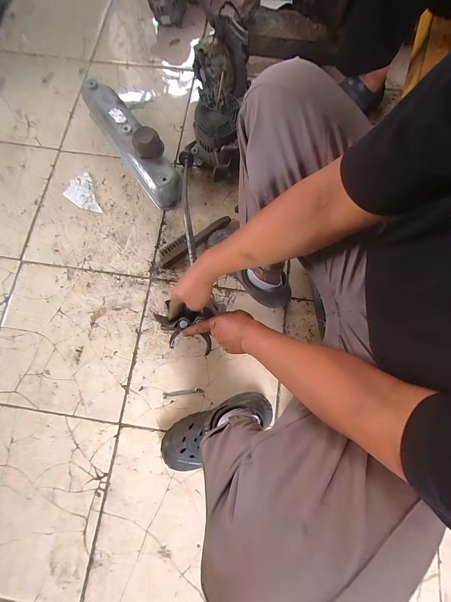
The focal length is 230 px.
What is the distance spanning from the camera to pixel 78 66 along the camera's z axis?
84.8cm

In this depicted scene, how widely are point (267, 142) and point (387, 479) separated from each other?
38.7cm

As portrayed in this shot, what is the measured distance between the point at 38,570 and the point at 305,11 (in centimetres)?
174.7

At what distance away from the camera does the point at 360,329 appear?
31.5cm

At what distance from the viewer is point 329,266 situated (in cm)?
34.6

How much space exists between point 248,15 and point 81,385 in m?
1.299

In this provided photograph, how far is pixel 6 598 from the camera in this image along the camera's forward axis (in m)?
0.535

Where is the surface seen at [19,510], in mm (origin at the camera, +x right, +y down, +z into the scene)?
(-501, 511, 567)

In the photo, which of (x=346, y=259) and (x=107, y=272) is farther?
(x=107, y=272)

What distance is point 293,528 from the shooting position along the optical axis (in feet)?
0.583

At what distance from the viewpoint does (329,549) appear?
16.7 cm

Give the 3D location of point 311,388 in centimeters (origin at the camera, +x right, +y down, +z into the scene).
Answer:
(9.3, 9.5, 25.2)

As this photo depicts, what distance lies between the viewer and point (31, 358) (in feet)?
2.127

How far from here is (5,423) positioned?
61.3cm

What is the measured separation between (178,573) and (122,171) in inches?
43.43

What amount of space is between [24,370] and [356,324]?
816 millimetres

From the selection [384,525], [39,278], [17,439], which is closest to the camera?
[384,525]

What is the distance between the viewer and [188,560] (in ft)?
1.791

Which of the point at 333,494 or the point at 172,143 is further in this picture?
the point at 172,143

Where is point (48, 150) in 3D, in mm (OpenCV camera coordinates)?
(-592, -504, 781)

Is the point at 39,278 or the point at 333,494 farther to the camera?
the point at 39,278

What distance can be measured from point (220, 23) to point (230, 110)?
27.7 centimetres

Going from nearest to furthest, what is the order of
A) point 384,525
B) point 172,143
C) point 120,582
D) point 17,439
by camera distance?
point 384,525 → point 120,582 → point 17,439 → point 172,143
